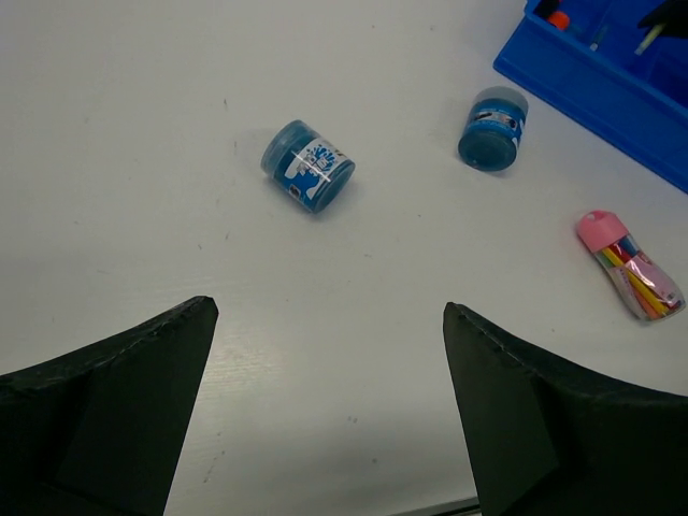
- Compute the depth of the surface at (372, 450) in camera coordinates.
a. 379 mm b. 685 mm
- a
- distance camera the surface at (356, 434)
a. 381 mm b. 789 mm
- a
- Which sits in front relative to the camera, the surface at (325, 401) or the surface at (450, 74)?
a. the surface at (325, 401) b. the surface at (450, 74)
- a
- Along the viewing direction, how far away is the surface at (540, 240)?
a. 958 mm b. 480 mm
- b
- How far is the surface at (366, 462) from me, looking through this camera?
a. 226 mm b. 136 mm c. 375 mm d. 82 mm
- c
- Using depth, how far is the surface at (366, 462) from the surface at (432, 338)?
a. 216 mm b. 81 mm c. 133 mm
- c
